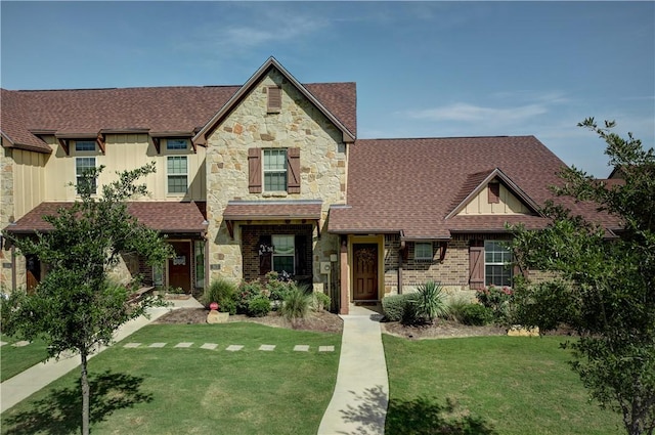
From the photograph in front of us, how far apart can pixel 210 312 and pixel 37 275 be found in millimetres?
9260

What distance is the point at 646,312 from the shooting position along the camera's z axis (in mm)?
4910

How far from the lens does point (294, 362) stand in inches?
472

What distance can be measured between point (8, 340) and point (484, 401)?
14.3 meters

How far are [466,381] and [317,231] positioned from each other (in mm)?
8734

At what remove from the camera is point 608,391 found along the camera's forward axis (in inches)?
229

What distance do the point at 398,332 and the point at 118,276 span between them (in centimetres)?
1210

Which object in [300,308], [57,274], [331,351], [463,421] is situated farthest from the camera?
[300,308]

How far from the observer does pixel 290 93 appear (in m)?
17.9

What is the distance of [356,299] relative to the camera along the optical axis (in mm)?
19016

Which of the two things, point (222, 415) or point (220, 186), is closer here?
point (222, 415)

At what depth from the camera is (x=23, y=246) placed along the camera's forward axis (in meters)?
7.51

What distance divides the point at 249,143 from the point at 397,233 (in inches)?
272

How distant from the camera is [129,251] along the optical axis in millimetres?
8477

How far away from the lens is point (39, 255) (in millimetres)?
7367

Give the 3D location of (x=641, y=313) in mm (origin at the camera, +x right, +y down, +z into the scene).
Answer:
(3498, 1073, 5012)

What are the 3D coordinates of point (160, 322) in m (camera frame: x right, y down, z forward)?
(-5.97, 3.76, 16.03)

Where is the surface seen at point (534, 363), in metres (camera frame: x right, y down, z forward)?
(5.51, 3.89, 11.95)

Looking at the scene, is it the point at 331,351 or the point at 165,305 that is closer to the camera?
the point at 165,305

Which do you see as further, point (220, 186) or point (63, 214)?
point (220, 186)

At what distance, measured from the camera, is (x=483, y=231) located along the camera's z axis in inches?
672

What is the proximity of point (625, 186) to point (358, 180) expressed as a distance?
14712mm

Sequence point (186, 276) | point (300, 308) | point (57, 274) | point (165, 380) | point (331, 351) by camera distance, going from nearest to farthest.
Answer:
point (57, 274)
point (165, 380)
point (331, 351)
point (300, 308)
point (186, 276)
